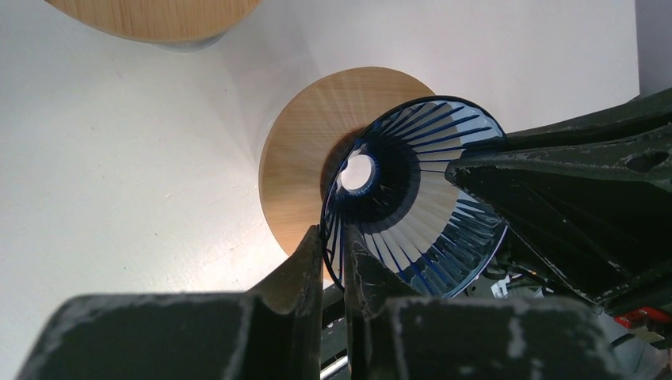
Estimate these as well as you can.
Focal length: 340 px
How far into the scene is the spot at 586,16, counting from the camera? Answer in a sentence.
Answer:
Looking through the camera, the spot at 586,16 is about 0.403 meters away.
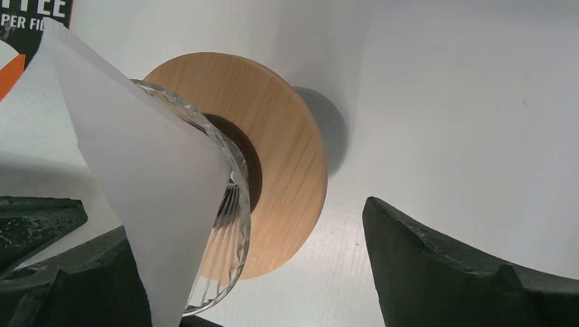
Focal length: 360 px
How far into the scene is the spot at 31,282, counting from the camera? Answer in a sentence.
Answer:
Looking through the camera, the spot at 31,282 is about 0.062 meters away.
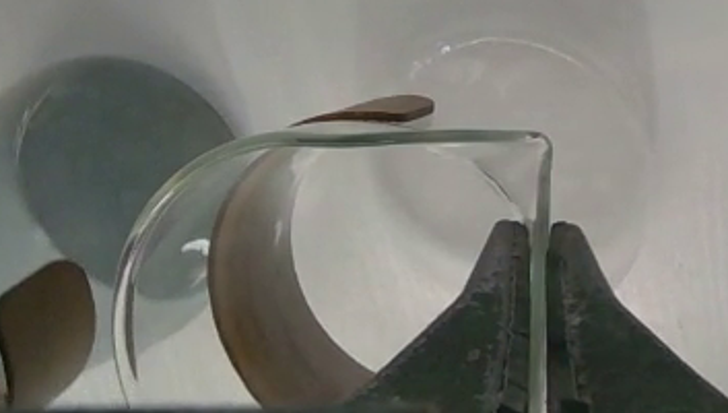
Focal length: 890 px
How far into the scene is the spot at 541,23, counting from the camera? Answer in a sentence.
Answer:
Looking through the camera, the spot at 541,23 is about 0.249 meters away.
